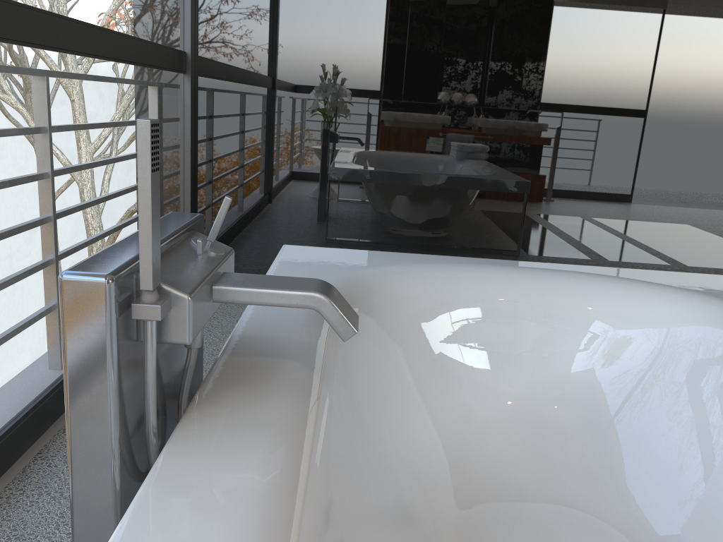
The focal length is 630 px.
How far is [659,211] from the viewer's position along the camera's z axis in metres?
2.97

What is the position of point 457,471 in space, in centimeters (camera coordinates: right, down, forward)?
(23, 50, 151)

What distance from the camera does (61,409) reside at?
177 cm

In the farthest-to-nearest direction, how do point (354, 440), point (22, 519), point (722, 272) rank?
point (722, 272) > point (22, 519) > point (354, 440)

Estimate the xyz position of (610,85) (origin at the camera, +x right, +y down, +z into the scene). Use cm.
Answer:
(112, -81, 283)

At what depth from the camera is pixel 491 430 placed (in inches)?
63.0

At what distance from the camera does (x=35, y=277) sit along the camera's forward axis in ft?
8.66

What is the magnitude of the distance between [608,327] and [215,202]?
1.95 meters

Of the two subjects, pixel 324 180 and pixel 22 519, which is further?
pixel 324 180

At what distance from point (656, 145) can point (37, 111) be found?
3.63m

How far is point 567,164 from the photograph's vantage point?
9.56ft

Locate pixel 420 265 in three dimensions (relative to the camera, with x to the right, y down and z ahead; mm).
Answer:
(159, 3, 1686)

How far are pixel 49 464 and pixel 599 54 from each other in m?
2.64

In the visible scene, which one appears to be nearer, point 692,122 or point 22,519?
point 22,519

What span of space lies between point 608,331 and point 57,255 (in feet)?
11.6

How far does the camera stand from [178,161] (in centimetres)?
573

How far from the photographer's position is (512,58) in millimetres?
2800

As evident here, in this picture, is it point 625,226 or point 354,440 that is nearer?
point 354,440

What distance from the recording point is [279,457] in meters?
0.74

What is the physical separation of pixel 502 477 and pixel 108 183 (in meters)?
11.2

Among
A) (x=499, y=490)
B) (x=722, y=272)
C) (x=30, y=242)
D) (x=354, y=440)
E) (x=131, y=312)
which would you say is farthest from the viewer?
(x=722, y=272)

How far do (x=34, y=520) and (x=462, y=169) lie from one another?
2.21 metres

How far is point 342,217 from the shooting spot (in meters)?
2.98
